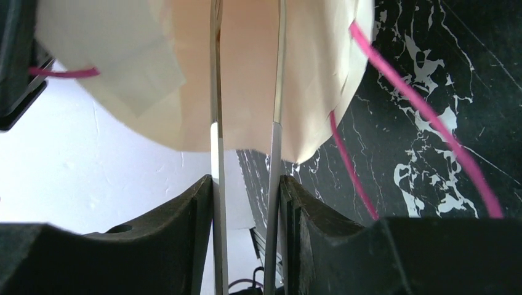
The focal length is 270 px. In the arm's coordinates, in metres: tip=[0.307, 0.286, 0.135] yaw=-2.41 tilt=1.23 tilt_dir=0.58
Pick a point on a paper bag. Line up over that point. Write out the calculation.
Paper bag: pixel (96, 43)
Going straight down, the gripper lands at: (412, 135)
Gap right in the image ≈ -0.066 m
Gap up in the image ≈ 0.059 m
Image right, in the arm's axes = (cos(yaw), sin(yaw)) = (cos(-2.41), sin(-2.41)) = (-0.744, -0.668)
Image up, in the arm's axes = (-sin(yaw), cos(yaw)) = (0.668, -0.744)
Move = gap right × image right + gap up × image up = -0.066 × (-0.744, -0.668) + 0.059 × (0.668, -0.744) = (0.089, 0.000) m
New position = tip + move = (0.307, 0.286) + (0.089, 0.000) = (0.396, 0.286) m
Distance to move = √(0.089² + 0.000²) = 0.089 m
Lined up before moving (within 0.02 m)? 0.089 ≥ 0.02, so no
